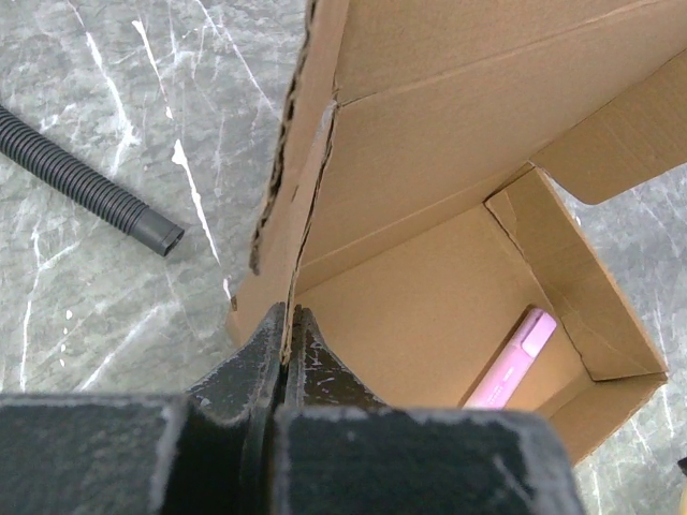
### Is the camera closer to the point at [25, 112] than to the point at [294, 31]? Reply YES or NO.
YES

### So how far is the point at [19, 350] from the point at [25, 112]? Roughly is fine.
approximately 0.17 metres

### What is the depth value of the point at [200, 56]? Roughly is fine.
approximately 0.37 metres

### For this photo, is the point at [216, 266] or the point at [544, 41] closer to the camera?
the point at [544, 41]

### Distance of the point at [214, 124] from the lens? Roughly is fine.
approximately 0.36 metres

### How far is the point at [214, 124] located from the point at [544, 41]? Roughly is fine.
approximately 0.27 metres

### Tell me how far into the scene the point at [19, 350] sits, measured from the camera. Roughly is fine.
approximately 0.27 metres

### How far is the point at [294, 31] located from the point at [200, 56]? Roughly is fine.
approximately 0.09 metres

